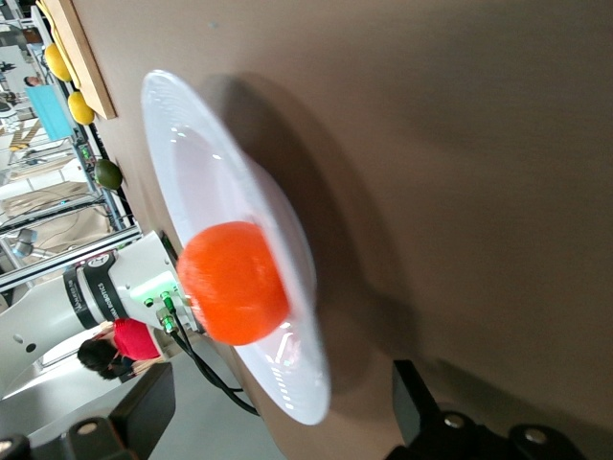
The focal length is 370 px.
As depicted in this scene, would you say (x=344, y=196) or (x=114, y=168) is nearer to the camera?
(x=344, y=196)

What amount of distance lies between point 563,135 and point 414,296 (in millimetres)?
78

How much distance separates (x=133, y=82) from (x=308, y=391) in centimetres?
39.3

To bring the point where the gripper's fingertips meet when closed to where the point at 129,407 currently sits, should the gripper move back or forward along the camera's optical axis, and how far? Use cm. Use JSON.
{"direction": "back", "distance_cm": 4.9}

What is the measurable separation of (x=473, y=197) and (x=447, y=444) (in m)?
0.065

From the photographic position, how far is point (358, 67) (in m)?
0.118

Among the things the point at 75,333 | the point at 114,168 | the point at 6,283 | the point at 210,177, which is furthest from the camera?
the point at 6,283

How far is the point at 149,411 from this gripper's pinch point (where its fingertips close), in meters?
0.058

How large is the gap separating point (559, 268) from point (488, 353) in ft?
0.140

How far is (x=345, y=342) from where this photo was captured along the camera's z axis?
0.678ft

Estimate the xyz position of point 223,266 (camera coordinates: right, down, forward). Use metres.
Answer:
(-0.046, 0.019, 0.202)

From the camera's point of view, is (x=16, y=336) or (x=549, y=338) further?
(x=16, y=336)

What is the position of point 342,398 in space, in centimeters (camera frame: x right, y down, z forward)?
(2.2, 11.0, 24.4)

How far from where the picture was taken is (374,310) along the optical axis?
0.545ft

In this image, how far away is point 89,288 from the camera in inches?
25.16

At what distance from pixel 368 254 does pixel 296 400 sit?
4.36 inches

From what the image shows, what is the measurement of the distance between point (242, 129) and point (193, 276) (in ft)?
0.288

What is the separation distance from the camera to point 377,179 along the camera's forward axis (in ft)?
0.429

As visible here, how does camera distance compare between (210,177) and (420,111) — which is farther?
(210,177)

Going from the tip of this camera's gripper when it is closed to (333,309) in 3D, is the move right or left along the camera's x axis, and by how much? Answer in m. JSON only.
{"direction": "right", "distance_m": 0.025}

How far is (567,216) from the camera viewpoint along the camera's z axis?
82mm

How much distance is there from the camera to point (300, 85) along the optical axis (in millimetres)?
148

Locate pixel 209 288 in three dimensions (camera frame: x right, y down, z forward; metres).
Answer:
(-0.055, 0.032, 0.203)

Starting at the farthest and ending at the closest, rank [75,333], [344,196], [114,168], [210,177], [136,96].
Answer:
[114,168] → [75,333] → [136,96] → [210,177] → [344,196]

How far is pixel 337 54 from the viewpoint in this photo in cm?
12.3

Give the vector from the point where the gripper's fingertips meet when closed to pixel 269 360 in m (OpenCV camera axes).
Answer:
(-0.016, 0.030, 0.093)

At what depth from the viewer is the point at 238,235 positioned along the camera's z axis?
0.692 feet
